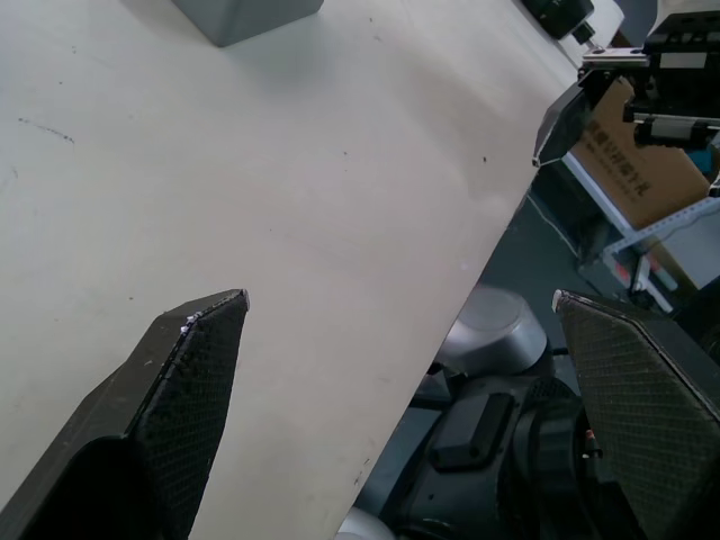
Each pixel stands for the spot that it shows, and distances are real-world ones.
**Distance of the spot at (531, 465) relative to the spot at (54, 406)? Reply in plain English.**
distance from the spot at (54, 406) to the spot at (531, 465) is roughly 258mm

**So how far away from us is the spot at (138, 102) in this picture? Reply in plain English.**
The picture puts the spot at (138, 102) at a depth of 151mm.

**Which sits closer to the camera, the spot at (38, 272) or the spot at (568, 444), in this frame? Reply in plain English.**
In the depth comparison of the spot at (38, 272) and the spot at (568, 444), the closer one is the spot at (38, 272).

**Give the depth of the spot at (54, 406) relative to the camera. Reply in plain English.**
The distance from the camera to the spot at (54, 406) comes out to 105mm.

